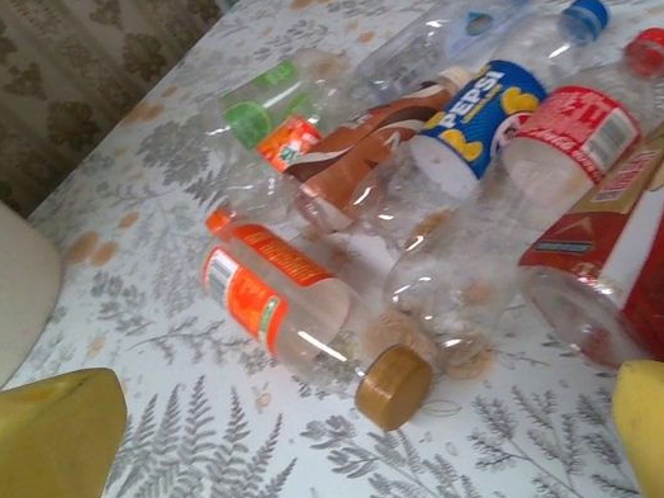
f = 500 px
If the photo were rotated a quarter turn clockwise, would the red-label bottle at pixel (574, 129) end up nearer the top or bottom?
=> bottom
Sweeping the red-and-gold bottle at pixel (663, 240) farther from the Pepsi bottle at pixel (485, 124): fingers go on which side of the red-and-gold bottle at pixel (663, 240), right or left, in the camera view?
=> left
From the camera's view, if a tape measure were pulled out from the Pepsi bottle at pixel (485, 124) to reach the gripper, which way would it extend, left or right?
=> left
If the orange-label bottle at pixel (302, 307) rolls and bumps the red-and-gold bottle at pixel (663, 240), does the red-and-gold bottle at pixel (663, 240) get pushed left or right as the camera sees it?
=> right
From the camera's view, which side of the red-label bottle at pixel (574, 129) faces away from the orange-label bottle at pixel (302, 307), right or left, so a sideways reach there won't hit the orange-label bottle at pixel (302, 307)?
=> right
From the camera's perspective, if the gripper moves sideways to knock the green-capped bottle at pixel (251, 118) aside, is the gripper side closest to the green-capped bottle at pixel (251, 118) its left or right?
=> left
